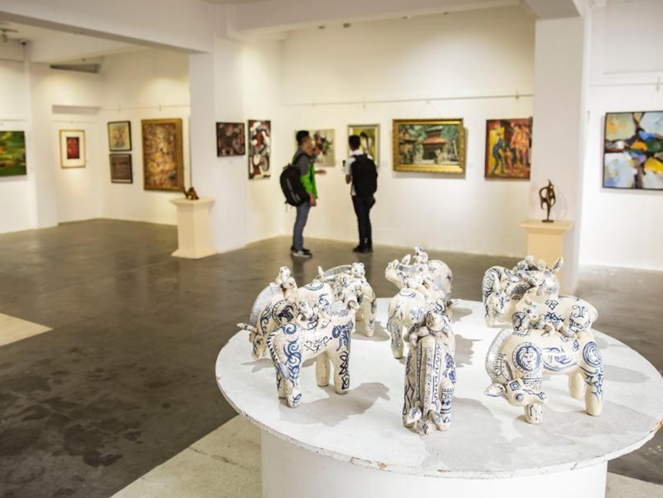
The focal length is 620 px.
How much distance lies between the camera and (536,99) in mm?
7373

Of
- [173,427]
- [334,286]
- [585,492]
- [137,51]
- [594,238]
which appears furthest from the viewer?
[137,51]

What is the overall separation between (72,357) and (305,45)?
773 centimetres

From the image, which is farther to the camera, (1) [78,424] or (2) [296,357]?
(1) [78,424]

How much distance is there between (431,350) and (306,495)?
75 cm

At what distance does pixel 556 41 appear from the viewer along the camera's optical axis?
7.18 m

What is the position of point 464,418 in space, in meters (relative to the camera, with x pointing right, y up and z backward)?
(0.47, -0.61, -2.23)

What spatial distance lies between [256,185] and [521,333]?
957cm

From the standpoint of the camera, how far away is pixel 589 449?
2.02m

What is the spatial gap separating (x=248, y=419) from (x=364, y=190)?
7863mm

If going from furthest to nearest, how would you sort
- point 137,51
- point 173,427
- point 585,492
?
point 137,51 → point 173,427 → point 585,492

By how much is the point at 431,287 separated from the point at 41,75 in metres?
12.6

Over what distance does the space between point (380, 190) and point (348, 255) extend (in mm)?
1630

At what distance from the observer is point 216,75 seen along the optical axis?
9690 millimetres

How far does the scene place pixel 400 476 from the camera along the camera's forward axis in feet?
6.91

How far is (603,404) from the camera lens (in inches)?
90.0

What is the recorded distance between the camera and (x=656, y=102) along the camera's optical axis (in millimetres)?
8596

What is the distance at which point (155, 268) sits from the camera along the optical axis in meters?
8.92

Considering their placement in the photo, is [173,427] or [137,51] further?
[137,51]

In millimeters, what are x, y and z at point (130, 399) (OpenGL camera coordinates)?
(-1469, -1096, -4497)

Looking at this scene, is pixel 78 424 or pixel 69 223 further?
pixel 69 223

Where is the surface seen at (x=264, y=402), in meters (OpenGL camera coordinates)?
(-0.25, -0.59, -2.36)

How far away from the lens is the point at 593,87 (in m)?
8.92
